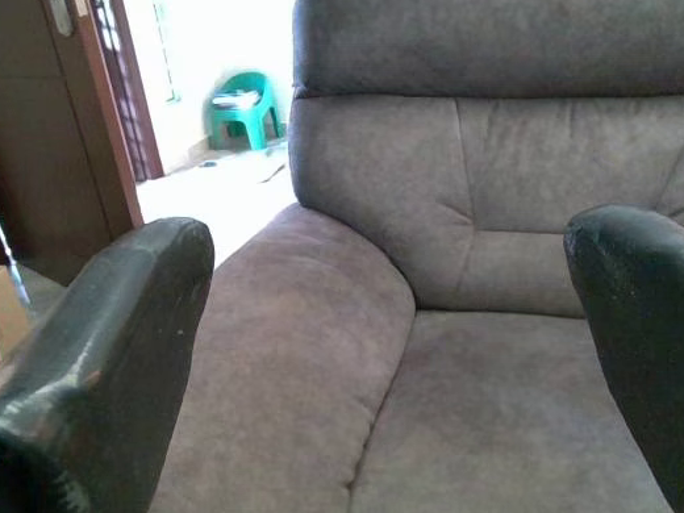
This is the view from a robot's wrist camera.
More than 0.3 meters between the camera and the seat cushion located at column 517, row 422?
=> yes
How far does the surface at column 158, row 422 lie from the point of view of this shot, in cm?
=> roughly 7.5 centimeters
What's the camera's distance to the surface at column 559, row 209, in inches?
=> roughly 29.5 inches
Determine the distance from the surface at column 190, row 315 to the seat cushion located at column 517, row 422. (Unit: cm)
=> roughly 55.2 centimeters
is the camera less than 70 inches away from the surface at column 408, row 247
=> yes
